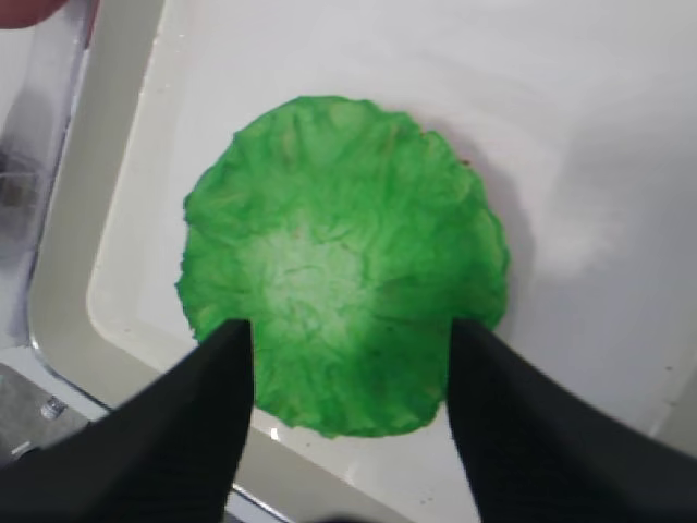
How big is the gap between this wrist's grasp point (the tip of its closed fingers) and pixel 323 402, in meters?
0.07

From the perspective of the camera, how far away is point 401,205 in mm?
178

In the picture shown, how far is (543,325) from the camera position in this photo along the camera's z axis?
18.5cm

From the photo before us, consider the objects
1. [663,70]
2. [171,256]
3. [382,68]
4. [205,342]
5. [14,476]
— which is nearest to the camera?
[14,476]

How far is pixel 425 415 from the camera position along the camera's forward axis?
17.5cm

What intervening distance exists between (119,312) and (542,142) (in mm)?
197

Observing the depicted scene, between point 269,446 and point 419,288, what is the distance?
10.3 centimetres

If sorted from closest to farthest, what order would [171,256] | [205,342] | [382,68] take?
[205,342]
[382,68]
[171,256]

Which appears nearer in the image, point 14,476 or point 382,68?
point 14,476

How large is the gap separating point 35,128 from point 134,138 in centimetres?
5.8

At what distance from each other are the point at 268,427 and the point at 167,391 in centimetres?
15.3

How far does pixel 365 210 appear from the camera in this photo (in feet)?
0.60

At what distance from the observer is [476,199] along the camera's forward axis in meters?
0.17

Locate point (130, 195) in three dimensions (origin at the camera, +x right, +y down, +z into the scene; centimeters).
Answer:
(-10.0, -2.2, 24.0)

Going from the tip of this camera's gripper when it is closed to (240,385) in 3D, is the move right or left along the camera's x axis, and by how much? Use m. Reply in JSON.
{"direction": "left", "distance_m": 0.022}

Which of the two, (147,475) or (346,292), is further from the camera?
(346,292)

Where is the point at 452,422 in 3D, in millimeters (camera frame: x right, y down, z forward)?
(22, 39, 118)

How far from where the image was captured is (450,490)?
0.670 feet

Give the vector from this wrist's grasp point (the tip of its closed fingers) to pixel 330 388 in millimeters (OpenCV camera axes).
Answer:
(-7, 25, 65)

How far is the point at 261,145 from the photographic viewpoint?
0.19 metres

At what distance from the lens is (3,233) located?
247 mm

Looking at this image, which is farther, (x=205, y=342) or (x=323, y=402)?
(x=323, y=402)

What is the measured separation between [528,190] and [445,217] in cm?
3.2

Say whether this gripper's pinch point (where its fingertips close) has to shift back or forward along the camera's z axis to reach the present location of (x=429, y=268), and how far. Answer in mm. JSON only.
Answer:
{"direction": "forward", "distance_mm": 53}

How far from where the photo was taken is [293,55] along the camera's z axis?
0.20 m

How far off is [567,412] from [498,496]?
0.070 feet

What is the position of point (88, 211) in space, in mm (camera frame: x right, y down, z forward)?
(-115, -14, 235)
